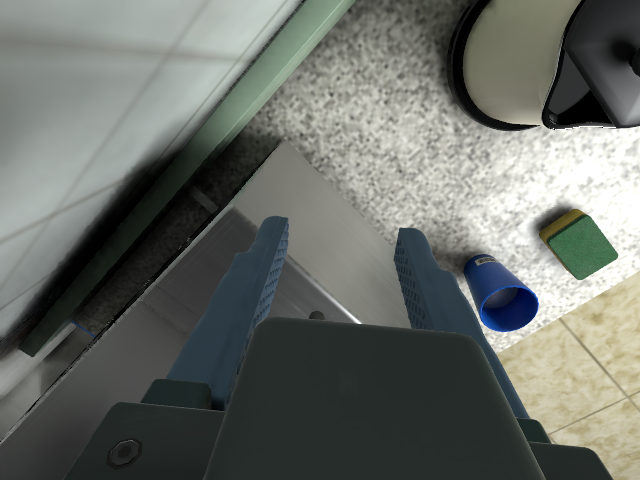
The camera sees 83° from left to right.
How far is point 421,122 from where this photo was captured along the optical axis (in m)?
0.502

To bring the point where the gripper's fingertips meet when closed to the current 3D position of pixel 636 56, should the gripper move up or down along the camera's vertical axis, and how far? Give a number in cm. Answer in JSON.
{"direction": "up", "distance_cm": 12.6}

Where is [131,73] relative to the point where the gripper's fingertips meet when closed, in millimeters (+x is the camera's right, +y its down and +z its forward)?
(-108, -85, 19)

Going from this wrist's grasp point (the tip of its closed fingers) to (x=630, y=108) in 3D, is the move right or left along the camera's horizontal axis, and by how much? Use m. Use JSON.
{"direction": "right", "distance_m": 0.229}

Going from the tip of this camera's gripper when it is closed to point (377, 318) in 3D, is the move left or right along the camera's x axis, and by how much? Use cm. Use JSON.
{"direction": "right", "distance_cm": 4.2}

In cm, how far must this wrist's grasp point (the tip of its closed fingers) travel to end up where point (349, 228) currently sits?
28.5

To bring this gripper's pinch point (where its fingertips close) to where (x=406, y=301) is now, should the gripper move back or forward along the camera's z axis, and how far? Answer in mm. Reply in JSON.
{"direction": "back", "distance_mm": 33}

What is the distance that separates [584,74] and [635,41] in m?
0.034

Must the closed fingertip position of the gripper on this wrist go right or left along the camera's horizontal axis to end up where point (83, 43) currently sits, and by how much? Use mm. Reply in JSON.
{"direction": "left", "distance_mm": 100}

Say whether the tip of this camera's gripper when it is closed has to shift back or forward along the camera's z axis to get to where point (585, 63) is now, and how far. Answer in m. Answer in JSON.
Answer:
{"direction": "forward", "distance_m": 0.102}

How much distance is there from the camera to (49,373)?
147.2 centimetres

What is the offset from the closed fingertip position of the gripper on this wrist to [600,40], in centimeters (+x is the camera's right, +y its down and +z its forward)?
(19.2, -14.3, 9.3)

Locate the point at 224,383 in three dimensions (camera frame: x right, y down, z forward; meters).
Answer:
(-0.021, 0.031, 0.079)

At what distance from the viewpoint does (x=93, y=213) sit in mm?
342

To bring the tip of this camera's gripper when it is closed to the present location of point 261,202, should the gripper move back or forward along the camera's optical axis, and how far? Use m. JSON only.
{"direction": "forward", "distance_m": 0.134}

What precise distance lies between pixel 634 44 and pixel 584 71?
0.032 meters

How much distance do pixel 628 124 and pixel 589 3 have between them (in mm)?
98

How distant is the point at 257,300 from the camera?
107 mm

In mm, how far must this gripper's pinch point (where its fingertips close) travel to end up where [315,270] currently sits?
130

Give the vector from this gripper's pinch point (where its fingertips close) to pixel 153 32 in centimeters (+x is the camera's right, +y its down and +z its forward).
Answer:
(-9.0, -9.9, 0.5)
